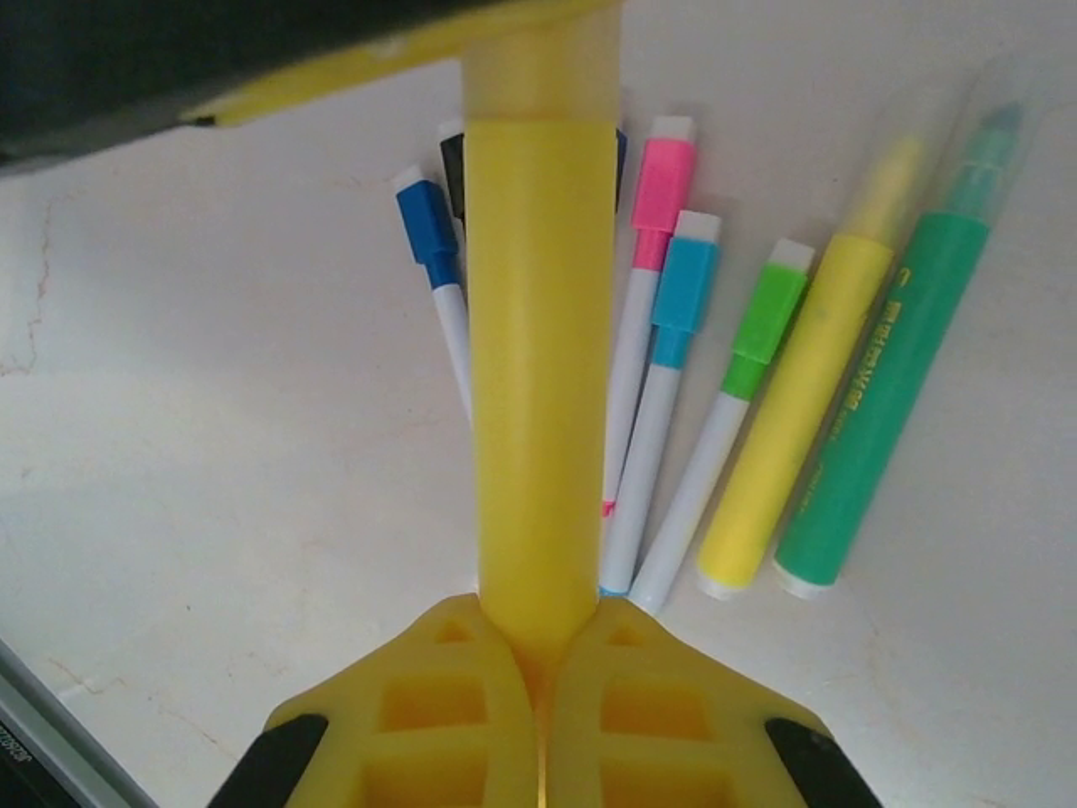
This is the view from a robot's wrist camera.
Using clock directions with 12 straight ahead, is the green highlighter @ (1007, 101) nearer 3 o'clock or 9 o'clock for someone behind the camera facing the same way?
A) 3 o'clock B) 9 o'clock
A)
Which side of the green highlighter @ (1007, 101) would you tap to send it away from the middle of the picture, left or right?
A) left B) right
A)
